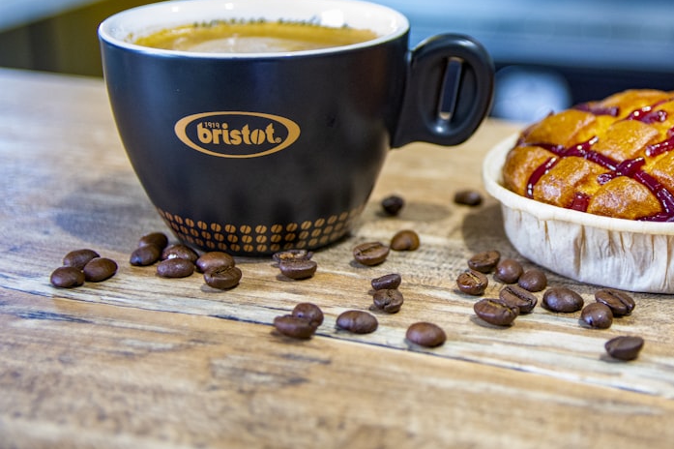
Operator: Find the real distance, not the image one, between the black coffee cup near x=281, y=116 and the paper baking cup near x=669, y=243. Report lengths in inches. Digits only.
Robot: 4.8
